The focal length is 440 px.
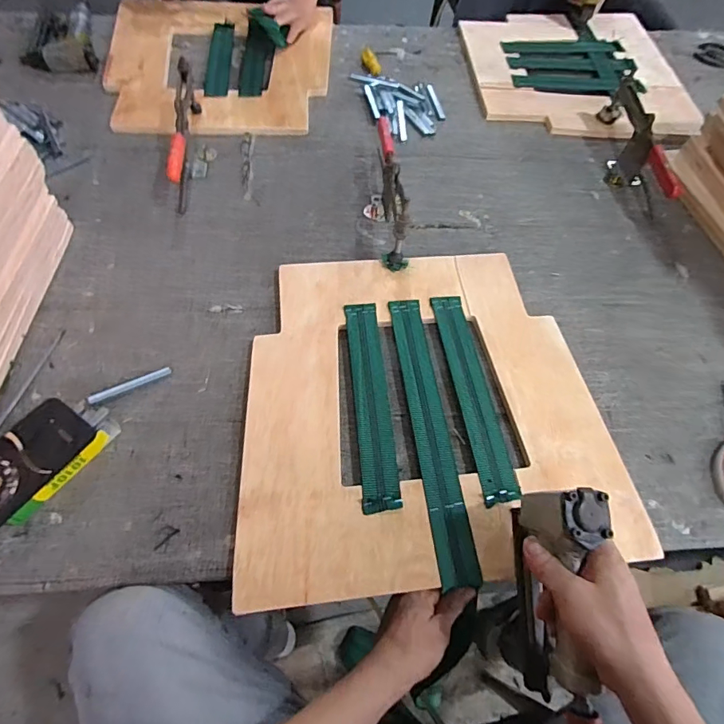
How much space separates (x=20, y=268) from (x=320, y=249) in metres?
0.419

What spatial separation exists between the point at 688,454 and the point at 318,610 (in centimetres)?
69.9

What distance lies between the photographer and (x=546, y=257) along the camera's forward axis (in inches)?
29.61

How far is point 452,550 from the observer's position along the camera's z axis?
1.667 feet

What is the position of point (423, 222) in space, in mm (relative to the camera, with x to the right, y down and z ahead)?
(108, -243, 777)

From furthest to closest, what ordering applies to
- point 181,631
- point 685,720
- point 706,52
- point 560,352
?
point 706,52 > point 560,352 > point 181,631 > point 685,720

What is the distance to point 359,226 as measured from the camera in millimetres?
765

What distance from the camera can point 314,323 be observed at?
0.645 meters

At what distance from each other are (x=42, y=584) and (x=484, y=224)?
31.51 inches

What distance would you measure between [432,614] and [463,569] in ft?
0.193

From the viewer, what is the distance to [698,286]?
730 millimetres

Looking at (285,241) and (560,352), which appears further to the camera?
(285,241)

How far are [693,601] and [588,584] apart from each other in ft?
2.770

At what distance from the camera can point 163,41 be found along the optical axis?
97.7 centimetres

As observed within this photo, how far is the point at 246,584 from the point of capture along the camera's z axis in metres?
0.477

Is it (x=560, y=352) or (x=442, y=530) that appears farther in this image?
(x=560, y=352)

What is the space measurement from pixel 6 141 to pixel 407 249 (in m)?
0.562

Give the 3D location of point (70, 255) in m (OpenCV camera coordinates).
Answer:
(-0.457, -0.167, 0.697)

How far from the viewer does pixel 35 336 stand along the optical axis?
619 mm

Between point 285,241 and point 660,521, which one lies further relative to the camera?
point 285,241

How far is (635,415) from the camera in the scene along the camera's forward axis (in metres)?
0.617

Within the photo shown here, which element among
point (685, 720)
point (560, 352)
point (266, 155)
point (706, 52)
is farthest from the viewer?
point (706, 52)

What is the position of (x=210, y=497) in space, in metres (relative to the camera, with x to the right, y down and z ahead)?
(-0.182, 0.163, 0.532)
